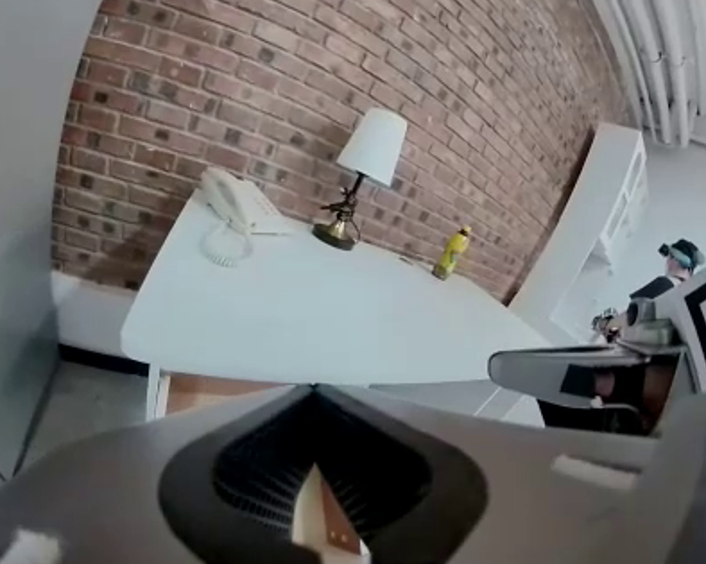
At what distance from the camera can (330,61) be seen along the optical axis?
59.9cm

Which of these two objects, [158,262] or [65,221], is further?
[65,221]

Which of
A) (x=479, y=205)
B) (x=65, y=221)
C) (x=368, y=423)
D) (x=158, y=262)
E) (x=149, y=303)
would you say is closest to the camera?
(x=368, y=423)

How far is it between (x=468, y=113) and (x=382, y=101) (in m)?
0.377

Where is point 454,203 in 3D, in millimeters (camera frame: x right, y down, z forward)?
(418, -314, 1059)

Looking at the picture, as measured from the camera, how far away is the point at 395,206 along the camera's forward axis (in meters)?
0.945

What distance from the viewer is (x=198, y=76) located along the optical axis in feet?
1.590

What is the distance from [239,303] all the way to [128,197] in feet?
1.906

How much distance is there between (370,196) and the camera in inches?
34.62

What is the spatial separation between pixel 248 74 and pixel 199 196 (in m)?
0.343

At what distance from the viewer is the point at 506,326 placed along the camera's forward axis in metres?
0.849

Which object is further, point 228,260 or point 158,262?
point 228,260

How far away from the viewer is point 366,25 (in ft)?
1.891

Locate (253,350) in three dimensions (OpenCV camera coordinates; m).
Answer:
(-0.100, 0.072, 0.263)

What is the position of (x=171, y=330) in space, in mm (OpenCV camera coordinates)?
(-171, 50, 223)

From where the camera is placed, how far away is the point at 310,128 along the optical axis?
68.0cm

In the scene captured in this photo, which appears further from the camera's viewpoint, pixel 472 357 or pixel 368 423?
pixel 472 357

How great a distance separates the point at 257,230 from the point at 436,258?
86.7cm

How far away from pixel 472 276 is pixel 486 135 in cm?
69.8

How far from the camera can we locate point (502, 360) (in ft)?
0.626

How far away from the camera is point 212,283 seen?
31.9cm

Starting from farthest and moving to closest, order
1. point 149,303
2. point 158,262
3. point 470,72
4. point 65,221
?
1. point 470,72
2. point 65,221
3. point 158,262
4. point 149,303

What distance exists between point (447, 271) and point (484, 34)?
2.929 ft
